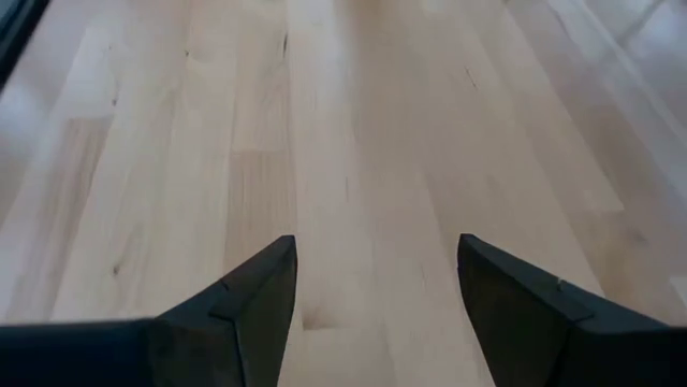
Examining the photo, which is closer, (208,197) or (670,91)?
(208,197)

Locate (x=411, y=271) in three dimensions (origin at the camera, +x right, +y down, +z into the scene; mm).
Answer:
(43, 49, 219)

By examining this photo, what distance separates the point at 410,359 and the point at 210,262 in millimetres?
131

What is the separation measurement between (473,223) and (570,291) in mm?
174

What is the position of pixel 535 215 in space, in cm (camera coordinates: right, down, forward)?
(13.5, 1.5, 24.3)

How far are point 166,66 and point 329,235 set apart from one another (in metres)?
0.21

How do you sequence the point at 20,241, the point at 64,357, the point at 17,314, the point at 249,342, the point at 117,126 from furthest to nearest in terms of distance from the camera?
the point at 117,126
the point at 20,241
the point at 17,314
the point at 249,342
the point at 64,357

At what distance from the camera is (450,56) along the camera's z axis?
0.33m

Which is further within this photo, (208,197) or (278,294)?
(208,197)

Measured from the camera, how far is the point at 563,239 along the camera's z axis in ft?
0.77

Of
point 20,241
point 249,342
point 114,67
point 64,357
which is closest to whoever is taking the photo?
point 64,357

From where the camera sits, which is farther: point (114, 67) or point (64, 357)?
point (114, 67)

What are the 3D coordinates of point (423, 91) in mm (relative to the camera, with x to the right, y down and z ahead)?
(70, -87, 301)

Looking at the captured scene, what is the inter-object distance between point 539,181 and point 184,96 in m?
0.29

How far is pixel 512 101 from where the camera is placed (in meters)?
0.30

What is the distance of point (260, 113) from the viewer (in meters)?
0.28

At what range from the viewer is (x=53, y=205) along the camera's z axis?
0.757 ft

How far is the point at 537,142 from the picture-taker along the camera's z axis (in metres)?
0.28

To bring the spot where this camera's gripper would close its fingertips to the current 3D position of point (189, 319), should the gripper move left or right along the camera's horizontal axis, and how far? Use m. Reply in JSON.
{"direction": "left", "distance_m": 0.036}

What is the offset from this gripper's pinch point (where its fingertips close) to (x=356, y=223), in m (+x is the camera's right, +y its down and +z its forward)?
(-0.001, 0.001, 0.125)

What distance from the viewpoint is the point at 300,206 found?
0.783 feet

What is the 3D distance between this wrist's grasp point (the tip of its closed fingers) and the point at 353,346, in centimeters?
10.9

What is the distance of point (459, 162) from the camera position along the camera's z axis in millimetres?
264

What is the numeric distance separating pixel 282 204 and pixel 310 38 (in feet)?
0.60

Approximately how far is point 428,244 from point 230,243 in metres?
0.13

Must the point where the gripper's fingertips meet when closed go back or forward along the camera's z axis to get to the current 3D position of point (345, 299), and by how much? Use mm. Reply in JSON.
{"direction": "forward", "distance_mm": 99}

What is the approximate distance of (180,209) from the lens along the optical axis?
0.23 m
